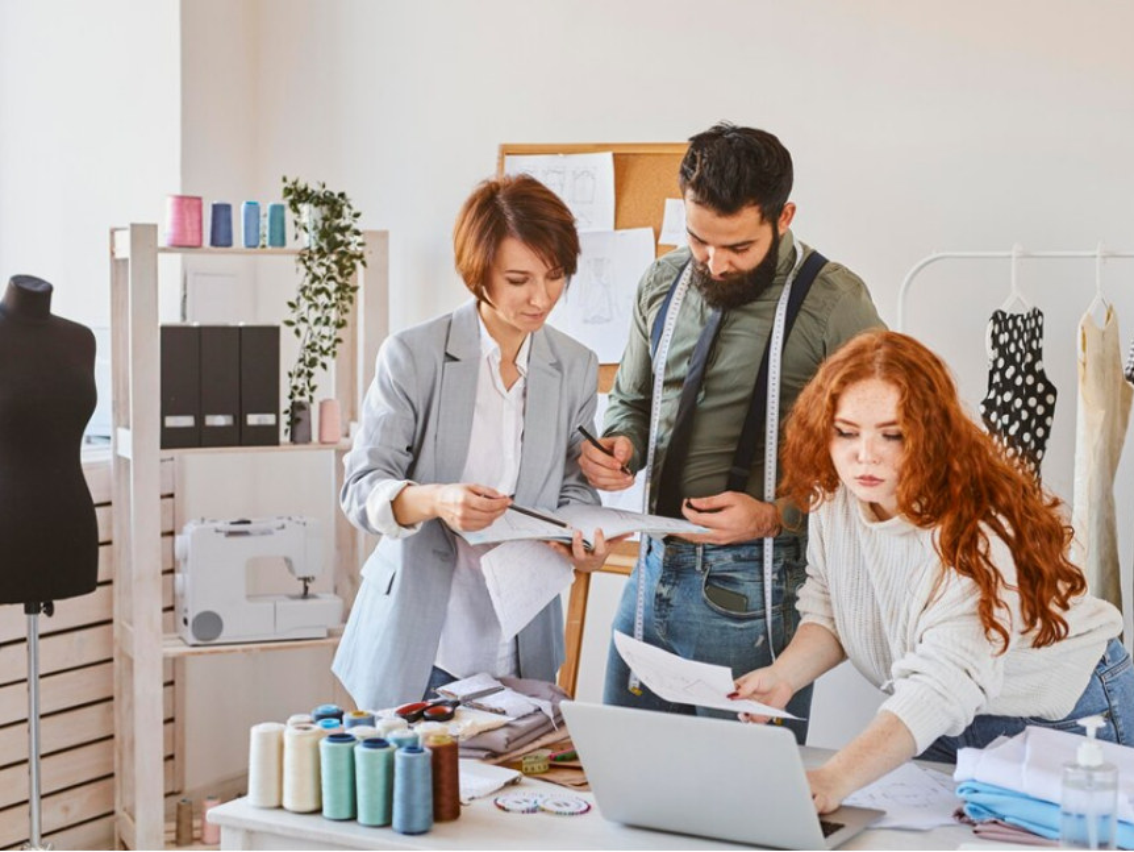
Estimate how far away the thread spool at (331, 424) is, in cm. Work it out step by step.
Edges: (329, 398), (329, 444)
True size ≈ 12.2 cm
Size in pixels = 444 - 398 = 46 px
Focal length ≈ 1450 px
Distance = focal length * true size / size in pixels = 1450 * 12.2 / 46 = 384.6 cm
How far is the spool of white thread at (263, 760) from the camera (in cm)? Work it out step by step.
Edges: (267, 722), (264, 808)
True size ≈ 11.2 cm
Size in pixels = sqrt((267 - 264)^2 + (808 - 722)^2) = 86 px
Distance = focal length * true size / size in pixels = 1450 * 11.2 / 86 = 188.8 cm
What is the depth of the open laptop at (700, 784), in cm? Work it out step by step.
Edges: (585, 778), (880, 815)
True size ≈ 36.1 cm
Size in pixels = sqrt((880 - 585)^2 + (815 - 778)^2) = 297 px
Distance = focal length * true size / size in pixels = 1450 * 36.1 / 297 = 176.2 cm
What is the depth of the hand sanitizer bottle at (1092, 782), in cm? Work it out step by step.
Edges: (1089, 717), (1089, 849)
True size ≈ 15.8 cm
Size in pixels = 849 - 717 = 132 px
Distance = focal length * true size / size in pixels = 1450 * 15.8 / 132 = 173.6 cm
